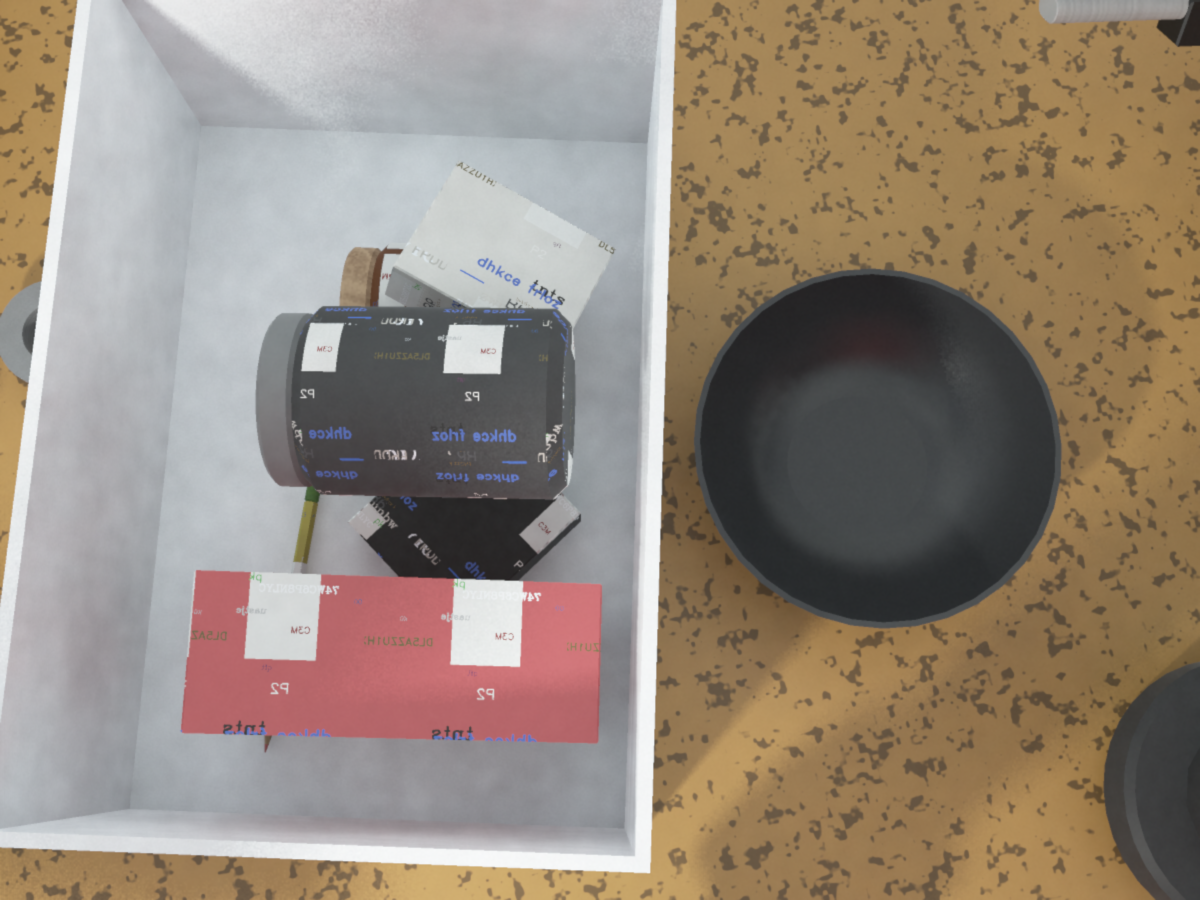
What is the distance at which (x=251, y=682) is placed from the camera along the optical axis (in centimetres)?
57.4

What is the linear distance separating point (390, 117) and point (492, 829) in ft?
1.24

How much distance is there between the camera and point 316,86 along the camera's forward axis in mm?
713

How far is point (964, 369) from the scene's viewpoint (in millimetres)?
717

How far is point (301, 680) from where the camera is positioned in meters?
0.58

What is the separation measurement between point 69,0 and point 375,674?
45.6 centimetres

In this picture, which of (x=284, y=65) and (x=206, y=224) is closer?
(x=284, y=65)

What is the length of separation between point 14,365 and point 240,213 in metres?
0.14

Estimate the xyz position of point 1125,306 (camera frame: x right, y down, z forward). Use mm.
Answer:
(287, -78, 751)

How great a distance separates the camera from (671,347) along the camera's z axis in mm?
744

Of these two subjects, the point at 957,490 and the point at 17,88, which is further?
the point at 17,88

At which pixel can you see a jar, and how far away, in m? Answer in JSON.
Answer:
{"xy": [418, 401], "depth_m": 0.553}

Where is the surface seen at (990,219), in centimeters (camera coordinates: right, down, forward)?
(21.6, -12.8, 76.1)

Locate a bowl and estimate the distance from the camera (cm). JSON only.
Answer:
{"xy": [877, 448], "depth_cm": 73.0}

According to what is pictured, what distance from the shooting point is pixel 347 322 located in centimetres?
57.0

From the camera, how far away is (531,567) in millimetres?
713

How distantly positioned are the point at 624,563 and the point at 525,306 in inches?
6.30

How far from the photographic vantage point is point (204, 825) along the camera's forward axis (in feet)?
1.97
